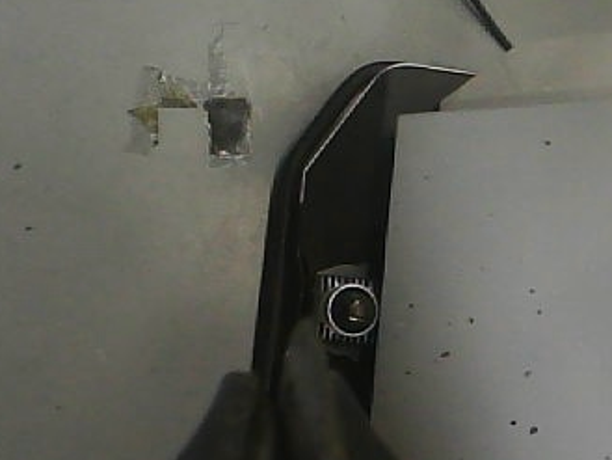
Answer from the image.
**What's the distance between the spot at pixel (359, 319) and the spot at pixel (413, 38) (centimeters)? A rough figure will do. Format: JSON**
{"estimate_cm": 40}

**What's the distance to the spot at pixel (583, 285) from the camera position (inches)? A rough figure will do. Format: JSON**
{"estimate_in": 24}

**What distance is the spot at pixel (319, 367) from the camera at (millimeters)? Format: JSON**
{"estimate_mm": 117}

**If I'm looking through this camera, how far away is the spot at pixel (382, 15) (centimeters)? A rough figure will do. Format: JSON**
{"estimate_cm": 109}

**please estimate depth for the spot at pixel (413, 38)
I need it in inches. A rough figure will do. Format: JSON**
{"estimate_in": 43}

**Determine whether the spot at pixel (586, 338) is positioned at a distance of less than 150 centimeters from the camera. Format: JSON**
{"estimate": true}

